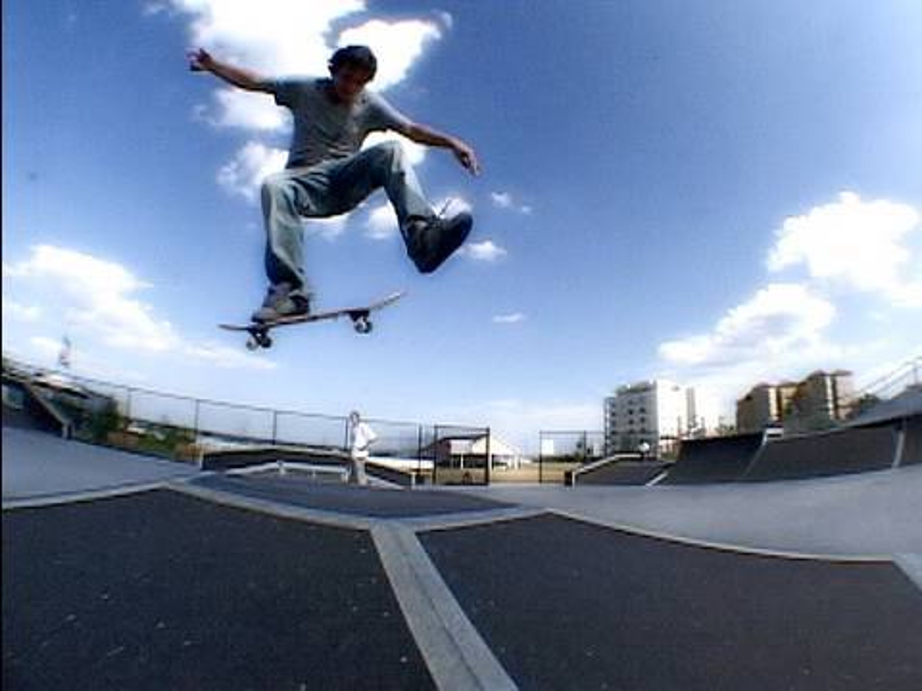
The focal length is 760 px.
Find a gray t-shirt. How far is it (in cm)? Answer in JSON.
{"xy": [331, 119], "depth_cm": 323.0}
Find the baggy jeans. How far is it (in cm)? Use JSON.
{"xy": [333, 200], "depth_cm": 319.9}
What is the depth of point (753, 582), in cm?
398.3
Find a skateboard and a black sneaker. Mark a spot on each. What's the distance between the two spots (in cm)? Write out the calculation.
Skateboard: pixel (312, 317), depth: about 300.1 cm
Black sneaker: pixel (436, 238), depth: about 323.3 cm
Gap in the image plane: about 59.5 cm
Depth gap = 323.3 - 300.1 = 23.2 cm
Distance = sqrt(gap in the image plane^2 + depth gap^2) = sqrt(59.5^2 + 23.2^2) = 63.9 cm
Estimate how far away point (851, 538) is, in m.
4.264
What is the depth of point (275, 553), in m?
3.114
